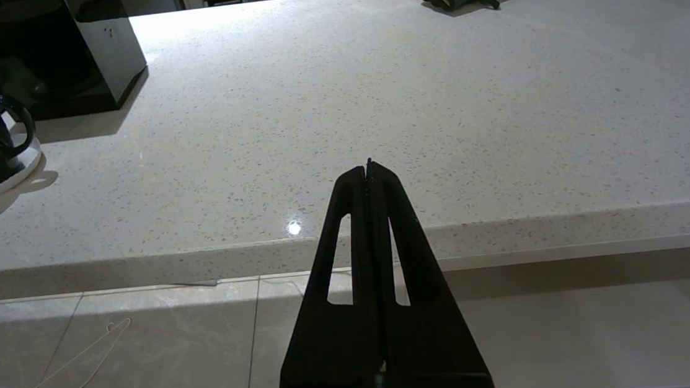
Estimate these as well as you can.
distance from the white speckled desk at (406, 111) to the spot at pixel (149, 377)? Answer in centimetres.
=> approximately 108.0 cm
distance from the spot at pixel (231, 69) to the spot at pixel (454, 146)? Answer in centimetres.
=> approximately 31.6 cm
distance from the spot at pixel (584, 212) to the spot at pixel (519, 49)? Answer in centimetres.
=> approximately 27.2 cm
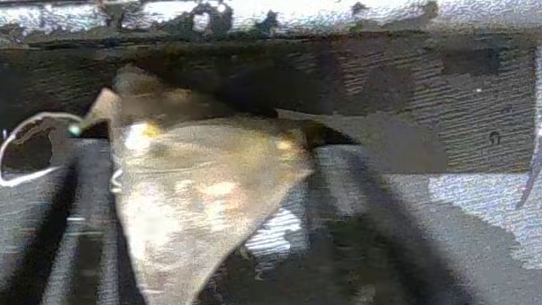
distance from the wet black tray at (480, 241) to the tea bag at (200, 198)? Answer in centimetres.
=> approximately 7.1 cm
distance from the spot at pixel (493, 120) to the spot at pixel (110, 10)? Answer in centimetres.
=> approximately 9.9 cm
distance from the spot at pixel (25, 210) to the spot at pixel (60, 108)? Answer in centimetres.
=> approximately 2.6 cm
